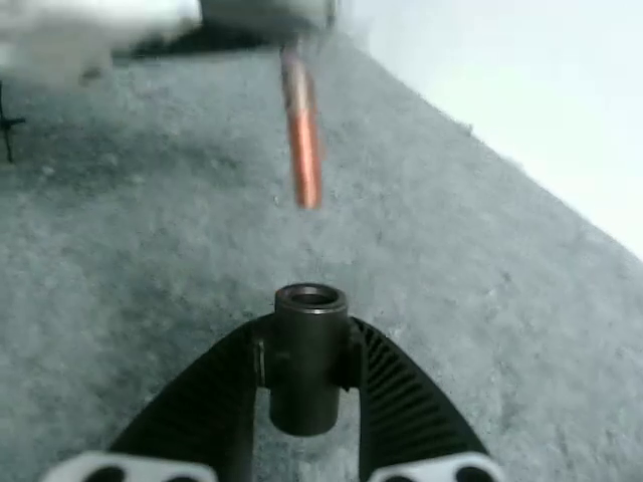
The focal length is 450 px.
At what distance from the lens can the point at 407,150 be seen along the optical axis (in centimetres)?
38.2

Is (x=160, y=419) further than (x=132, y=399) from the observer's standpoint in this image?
No

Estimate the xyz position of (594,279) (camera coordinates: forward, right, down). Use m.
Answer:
(0.342, 0.197, 0.029)

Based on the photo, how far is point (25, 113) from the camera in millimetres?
250

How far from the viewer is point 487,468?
0.245 ft

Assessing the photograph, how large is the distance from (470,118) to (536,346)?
0.856 feet

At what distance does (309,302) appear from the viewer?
0.399 ft

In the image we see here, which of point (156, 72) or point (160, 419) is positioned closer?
point (160, 419)

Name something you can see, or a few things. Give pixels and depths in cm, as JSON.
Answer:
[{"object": "black cylindrical sleeve", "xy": [308, 356], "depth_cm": 11.0}]

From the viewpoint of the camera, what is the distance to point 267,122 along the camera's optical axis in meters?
0.333

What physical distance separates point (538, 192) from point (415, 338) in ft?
0.802

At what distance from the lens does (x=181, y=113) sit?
302 millimetres

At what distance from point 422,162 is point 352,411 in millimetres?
236

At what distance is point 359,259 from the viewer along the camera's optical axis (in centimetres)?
26.5

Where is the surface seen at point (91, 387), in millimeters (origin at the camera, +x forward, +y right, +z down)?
(168, -89, 54)

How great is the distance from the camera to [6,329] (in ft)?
0.561

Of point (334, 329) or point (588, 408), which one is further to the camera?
point (588, 408)

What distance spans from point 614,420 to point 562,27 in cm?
30.6
